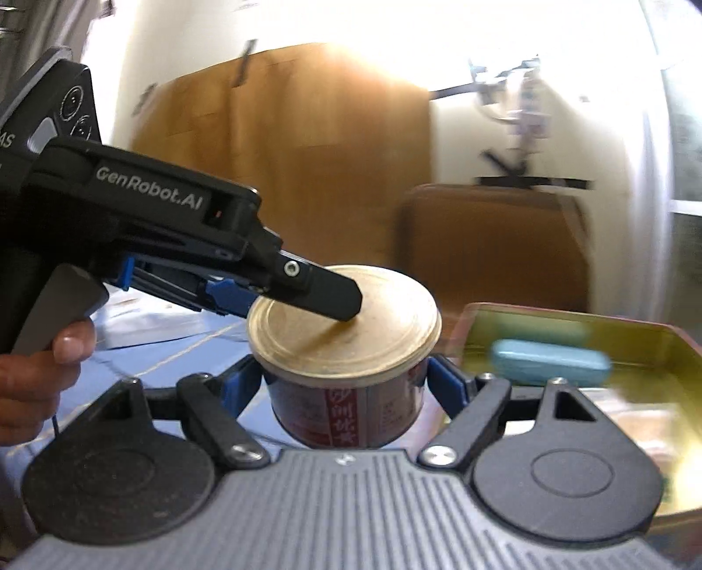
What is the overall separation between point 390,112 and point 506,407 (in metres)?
0.592

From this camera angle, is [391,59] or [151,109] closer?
[391,59]

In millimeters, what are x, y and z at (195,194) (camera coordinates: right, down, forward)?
(-36, -19, 70)

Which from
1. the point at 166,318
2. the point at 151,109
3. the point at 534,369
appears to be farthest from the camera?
the point at 151,109

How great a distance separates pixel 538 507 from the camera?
35mm

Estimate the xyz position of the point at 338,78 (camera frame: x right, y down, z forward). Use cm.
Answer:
(-1.4, -39.3, 56.5)

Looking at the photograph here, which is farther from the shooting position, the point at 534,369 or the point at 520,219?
the point at 520,219

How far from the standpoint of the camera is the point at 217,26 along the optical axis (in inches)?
24.00

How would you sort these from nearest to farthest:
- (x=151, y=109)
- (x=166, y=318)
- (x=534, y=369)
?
(x=534, y=369), (x=166, y=318), (x=151, y=109)

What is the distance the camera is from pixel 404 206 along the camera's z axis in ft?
1.894

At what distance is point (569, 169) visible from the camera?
1.621 feet

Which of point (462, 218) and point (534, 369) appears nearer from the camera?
point (534, 369)

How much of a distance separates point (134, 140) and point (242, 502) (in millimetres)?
1008

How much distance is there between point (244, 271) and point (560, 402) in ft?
0.323

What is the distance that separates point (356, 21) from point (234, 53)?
304mm

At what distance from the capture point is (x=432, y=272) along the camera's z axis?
56.2 centimetres

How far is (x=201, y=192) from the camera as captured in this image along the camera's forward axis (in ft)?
0.232

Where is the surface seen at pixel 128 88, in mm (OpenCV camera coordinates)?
(-681, -581, 714)

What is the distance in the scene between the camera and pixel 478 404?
0.073m

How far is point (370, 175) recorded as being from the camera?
596 mm

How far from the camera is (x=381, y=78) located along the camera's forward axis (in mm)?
544

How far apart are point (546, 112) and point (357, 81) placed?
38.3 centimetres

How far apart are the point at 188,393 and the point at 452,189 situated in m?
0.564
